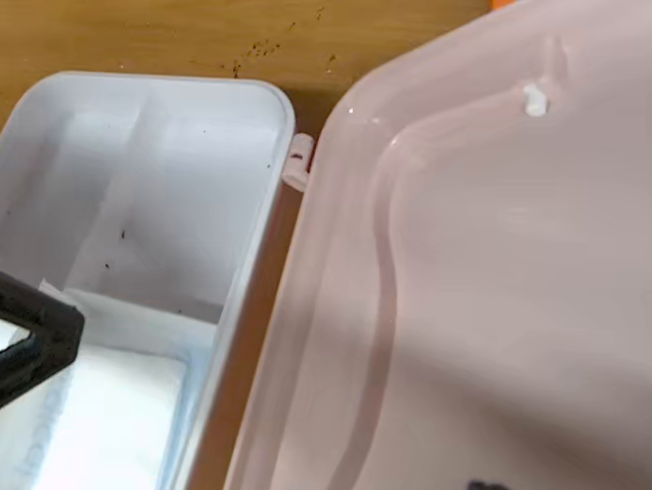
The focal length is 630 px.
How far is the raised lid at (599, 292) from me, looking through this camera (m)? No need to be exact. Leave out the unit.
0.19
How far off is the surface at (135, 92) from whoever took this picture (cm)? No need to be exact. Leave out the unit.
31
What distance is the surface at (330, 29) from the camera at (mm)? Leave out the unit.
475
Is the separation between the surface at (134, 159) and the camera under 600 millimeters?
yes
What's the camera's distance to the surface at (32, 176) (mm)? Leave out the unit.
305
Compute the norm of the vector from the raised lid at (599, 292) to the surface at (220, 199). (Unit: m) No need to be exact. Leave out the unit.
0.15
